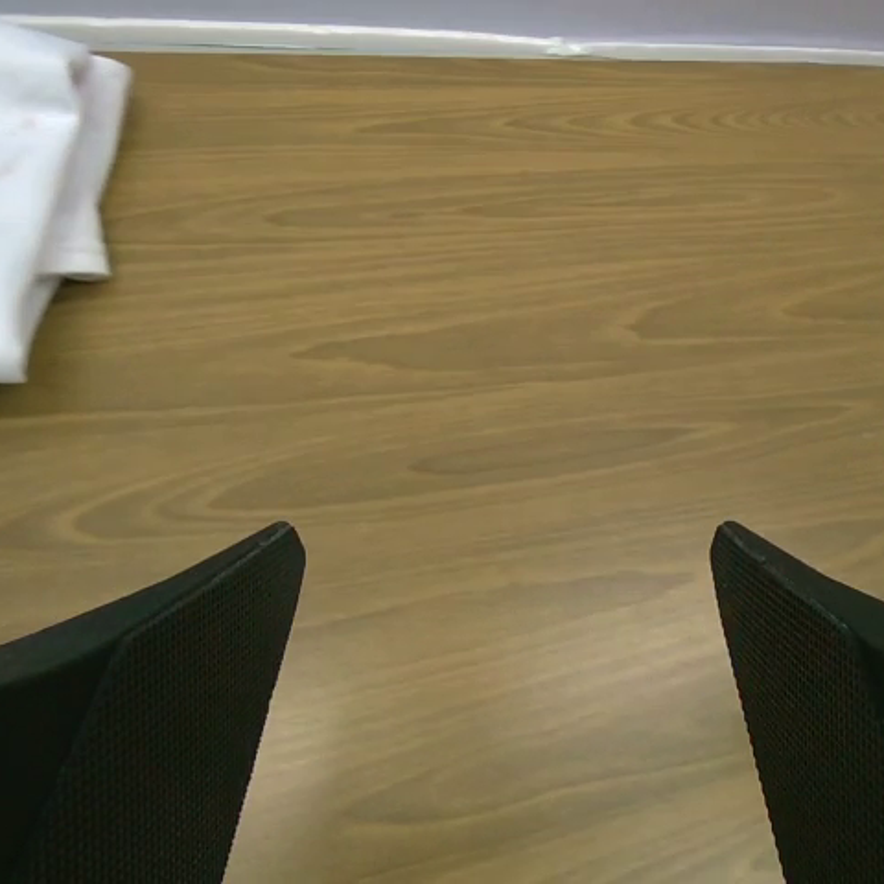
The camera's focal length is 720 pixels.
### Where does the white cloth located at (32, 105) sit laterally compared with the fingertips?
left 245 millimetres

